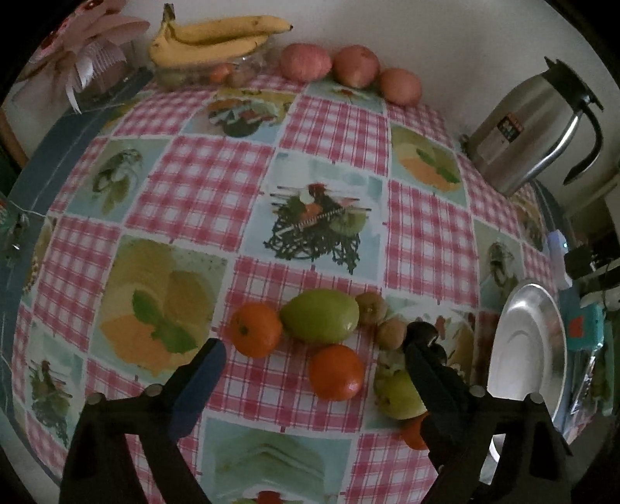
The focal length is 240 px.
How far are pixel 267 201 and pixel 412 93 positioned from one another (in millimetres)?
292

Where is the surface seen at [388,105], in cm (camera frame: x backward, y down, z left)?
(-28.9, -26.0, -11.6)

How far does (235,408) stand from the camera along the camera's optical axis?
0.478 ft

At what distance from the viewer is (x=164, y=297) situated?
0.160 meters

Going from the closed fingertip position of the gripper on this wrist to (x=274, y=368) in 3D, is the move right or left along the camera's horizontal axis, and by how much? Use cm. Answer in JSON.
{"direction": "left", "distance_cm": 2.9}

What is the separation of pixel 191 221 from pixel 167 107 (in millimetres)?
204

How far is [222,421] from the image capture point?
0.140m

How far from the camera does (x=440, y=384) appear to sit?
0.072 meters

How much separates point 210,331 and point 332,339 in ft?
0.291

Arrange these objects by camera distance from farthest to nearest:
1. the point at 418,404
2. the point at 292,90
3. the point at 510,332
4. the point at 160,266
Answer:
the point at 292,90
the point at 510,332
the point at 160,266
the point at 418,404

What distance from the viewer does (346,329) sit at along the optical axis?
5.93 inches

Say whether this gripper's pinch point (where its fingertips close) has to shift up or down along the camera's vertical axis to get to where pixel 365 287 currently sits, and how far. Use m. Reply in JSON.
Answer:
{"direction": "up", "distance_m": 0.023}

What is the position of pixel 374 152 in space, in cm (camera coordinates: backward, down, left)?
(-24.1, -13.6, -6.9)

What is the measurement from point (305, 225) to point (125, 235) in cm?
16.9

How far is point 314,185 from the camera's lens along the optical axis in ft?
0.700

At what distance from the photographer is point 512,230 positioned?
0.855 feet

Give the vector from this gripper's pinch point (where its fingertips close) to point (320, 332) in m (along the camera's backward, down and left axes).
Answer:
(-0.017, 0.003, -0.004)

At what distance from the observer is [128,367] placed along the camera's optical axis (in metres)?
0.136

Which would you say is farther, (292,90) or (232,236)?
(292,90)

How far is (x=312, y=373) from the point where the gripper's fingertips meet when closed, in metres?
0.031

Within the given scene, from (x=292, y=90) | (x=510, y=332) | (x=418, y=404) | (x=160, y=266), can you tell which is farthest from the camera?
(x=292, y=90)

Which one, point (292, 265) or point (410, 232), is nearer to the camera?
point (292, 265)

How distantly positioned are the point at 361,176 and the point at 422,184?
77mm

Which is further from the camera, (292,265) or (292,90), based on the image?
(292,90)

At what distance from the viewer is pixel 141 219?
0.173 metres

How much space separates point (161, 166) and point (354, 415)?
11.49 inches

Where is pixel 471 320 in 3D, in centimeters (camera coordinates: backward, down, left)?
(-20.3, 4.8, -16.1)
